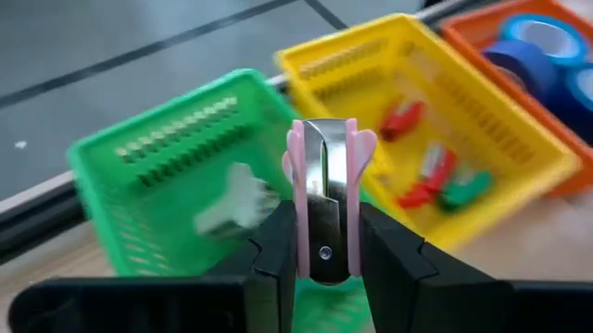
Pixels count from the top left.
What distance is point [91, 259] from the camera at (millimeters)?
I'd say 180 millimeters.
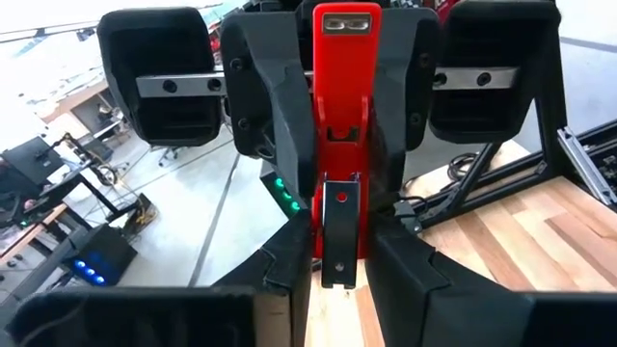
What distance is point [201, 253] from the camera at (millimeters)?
I'd say 2806 millimeters.
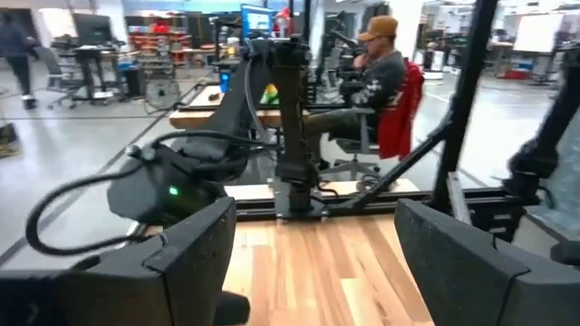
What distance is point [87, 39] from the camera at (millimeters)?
I'd say 4795 millimeters.
